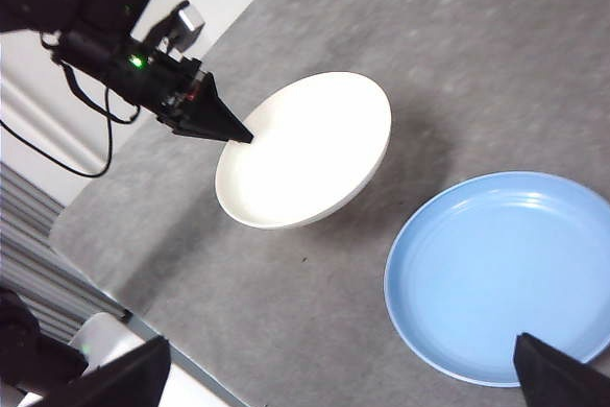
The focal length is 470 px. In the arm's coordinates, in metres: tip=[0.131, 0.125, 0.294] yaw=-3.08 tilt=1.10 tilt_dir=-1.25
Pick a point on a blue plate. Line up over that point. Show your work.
Blue plate: pixel (513, 276)
Where the gripper would land: below the picture
Offset right in the picture ≈ 0.036 m
Offset up in the picture ≈ 0.170 m
Picture right, in the arm's axes = (cos(yaw), sin(yaw)) = (cos(-3.08), sin(-3.08)) = (-0.998, -0.062)
Picture up, in the arm's axes = (-sin(yaw), cos(yaw)) = (0.062, -0.998)
Move = offset right × picture right + offset up × picture up = 0.036 × (-0.998, -0.062) + 0.170 × (0.062, -0.998) = (-0.025, -0.172) m
New position = tip + move = (0.131, 0.125) + (-0.025, -0.172) = (0.106, -0.047) m
Length of the move = √((-0.025)² + (-0.172)²) = 0.174 m
Lined up already (within 0.02 m)? 0.174 ≥ 0.02, so no
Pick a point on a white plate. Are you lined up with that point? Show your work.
White plate: pixel (305, 147)
Where the gripper would land: below the picture
Offset right in the picture ≈ -0.134 m
Offset up in the picture ≈ 0.331 m
Picture right, in the arm's axes = (cos(yaw), sin(yaw)) = (cos(-3.08), sin(-3.08)) = (-0.998, -0.062)
Picture up, in the arm's axes = (-sin(yaw), cos(yaw)) = (0.062, -0.998)
Move = offset right × picture right + offset up × picture up = -0.134 × (-0.998, -0.062) + 0.331 × (0.062, -0.998) = (0.154, -0.322) m
New position = tip + move = (0.131, 0.125) + (0.154, -0.322) = (0.285, -0.197) m
Length of the move = √(0.154² + (-0.322)²) = 0.357 m
Lined up (within 0.02 m)? 0.357 ≥ 0.02, so no
